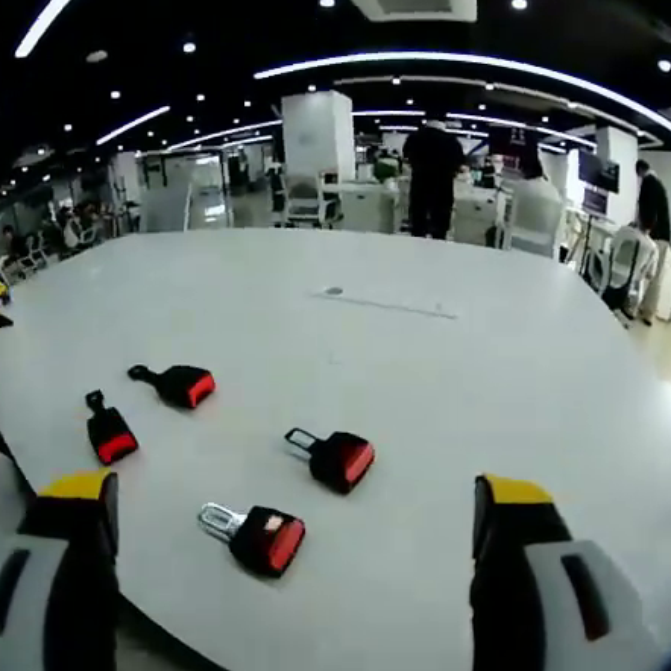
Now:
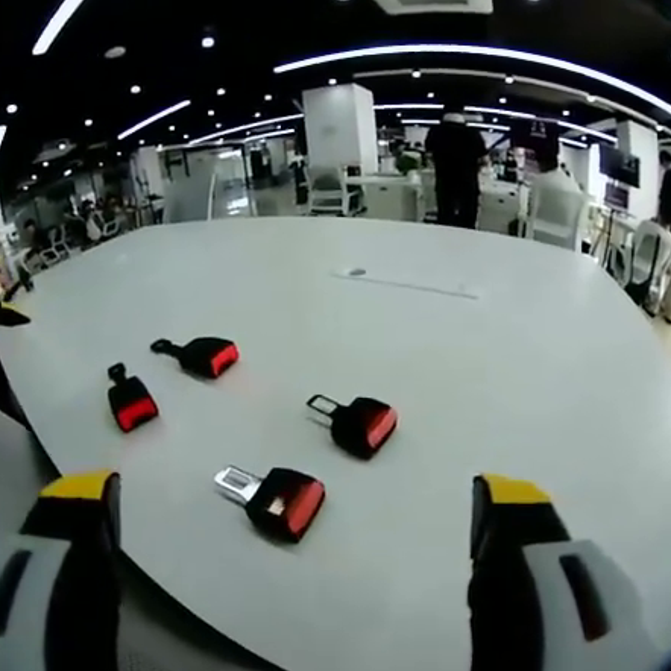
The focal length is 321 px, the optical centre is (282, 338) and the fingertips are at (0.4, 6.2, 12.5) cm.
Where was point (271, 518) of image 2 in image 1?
[254, 554]
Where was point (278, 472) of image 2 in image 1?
[259, 511]
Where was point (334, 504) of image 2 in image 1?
[315, 540]
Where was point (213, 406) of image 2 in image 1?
[192, 438]
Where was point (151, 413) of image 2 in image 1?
[130, 447]
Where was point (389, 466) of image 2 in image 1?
[368, 500]
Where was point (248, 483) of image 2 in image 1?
[230, 520]
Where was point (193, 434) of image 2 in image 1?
[174, 468]
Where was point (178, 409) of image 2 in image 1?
[157, 441]
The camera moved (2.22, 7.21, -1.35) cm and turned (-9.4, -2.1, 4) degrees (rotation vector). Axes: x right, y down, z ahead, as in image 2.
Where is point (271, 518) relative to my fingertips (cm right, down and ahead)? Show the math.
Same point in image 1: (254, 554)
Lens distortion: too large to triangulate
Depth ≈ 20.4 cm
Right of the camera ≈ -0.7 cm
Down from the camera ≈ 12.9 cm
From the fingertips = (right, down, depth) − fingertips = (-0.7, 12.9, 20.4) − (0.4, 6.2, 12.5) = (-1.1, 6.7, 7.9) cm
Is that point where the fingertips would close? no
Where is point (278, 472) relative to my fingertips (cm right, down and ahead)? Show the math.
Same point in image 1: (259, 511)
Lens distortion: too large to triangulate
Depth ≈ 23.4 cm
Right of the camera ≈ -0.3 cm
Down from the camera ≈ 10.5 cm
From the fingertips = (right, down, depth) − fingertips = (-0.3, 10.5, 23.4) − (0.4, 6.2, 12.5) = (-0.7, 4.3, 10.9) cm
Is that point where the fingertips would close? no
